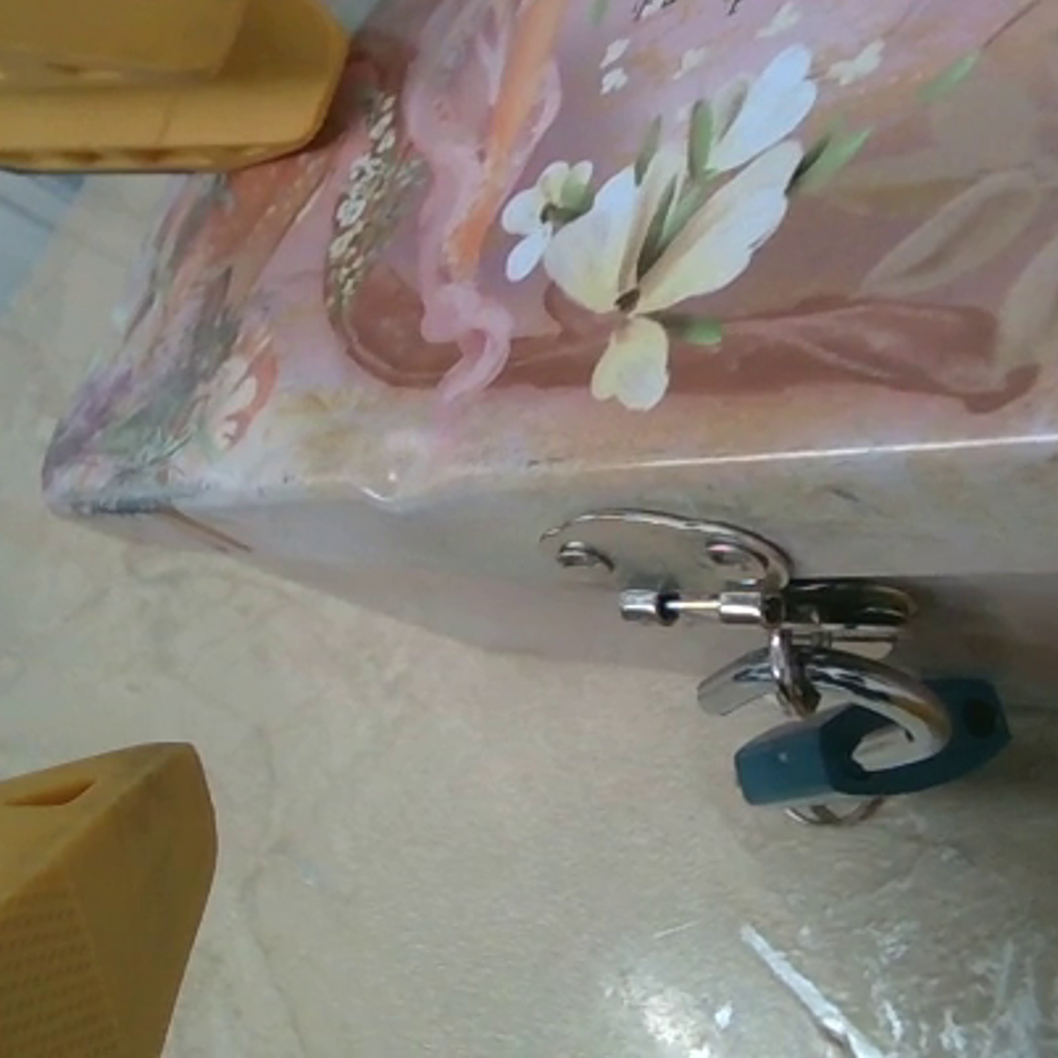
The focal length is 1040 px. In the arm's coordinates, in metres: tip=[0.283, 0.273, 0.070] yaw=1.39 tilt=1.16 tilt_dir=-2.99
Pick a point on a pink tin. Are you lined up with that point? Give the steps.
Pink tin: at (977, 190)
Where the gripper would land if lowered vertically: (919, 886)
Gap right in the picture ≈ 0.047 m
Gap up in the picture ≈ 0.025 m
Picture right, in the arm's axes = (cos(yaw), sin(yaw)) = (cos(1.39), sin(1.39)) = (0.180, 0.984)
Picture up, in the arm's axes = (-sin(yaw), cos(yaw)) = (-0.984, 0.180)
Move = gap right · picture right + gap up · picture up = 0.047 · (0.180, 0.984) + 0.025 · (-0.984, 0.180) = (-0.016, 0.051) m
Target = tip + move = (0.283, 0.273) + (-0.016, 0.051) = (0.267, 0.324) m
Distance to move = √((-0.016)² + 0.051²) = 0.053 m
Lined up (within 0.02 m)? 0.053 ≥ 0.02, so no
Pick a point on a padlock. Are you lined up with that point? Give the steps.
Padlock: at (861, 743)
Where the gripper would land if lowered vertically: (919, 886)
Gap right in the picture ≈ 0.011 m, after correcting for the viewing angle (in raw pixels, the point is left of the landing spot)
Gap up in the picture ≈ 0.009 m
Picture right, in the arm's axes = (cos(yaw), sin(yaw)) = (cos(1.39), sin(1.39)) = (0.180, 0.984)
Picture up, in the arm's axes = (-sin(yaw), cos(yaw)) = (-0.984, 0.180)
Move = gap right · picture right + gap up · picture up = 0.011 · (0.180, 0.984) + 0.009 · (-0.984, 0.180) = (-0.007, 0.012) m
Target = tip + move = (0.283, 0.273) + (-0.007, 0.012) = (0.276, 0.285) m
Distance to move = √((-0.007)² + 0.012²) = 0.014 m
Lined up (within 0.02 m)? 0.014 < 0.02, so yes
